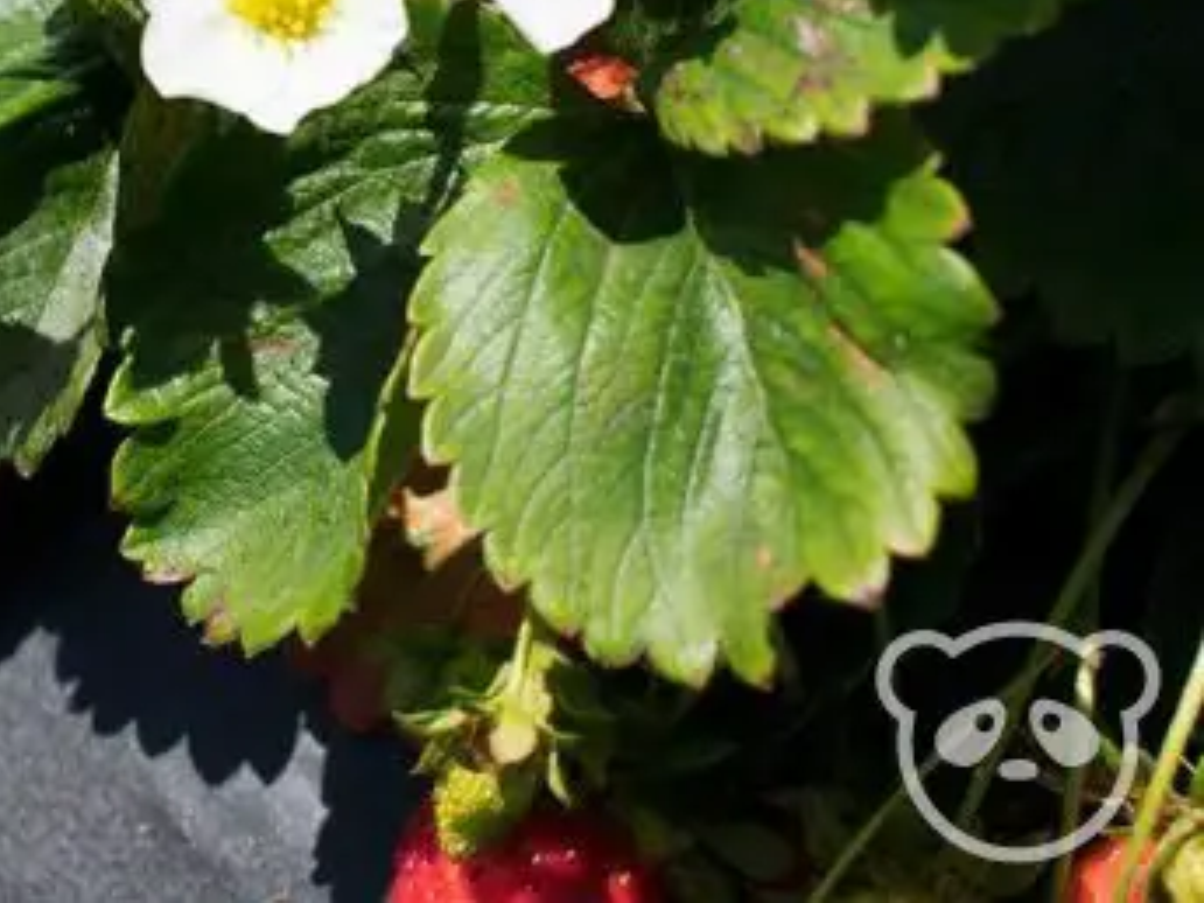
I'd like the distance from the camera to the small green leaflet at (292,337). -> Estimated at 39.7cm.
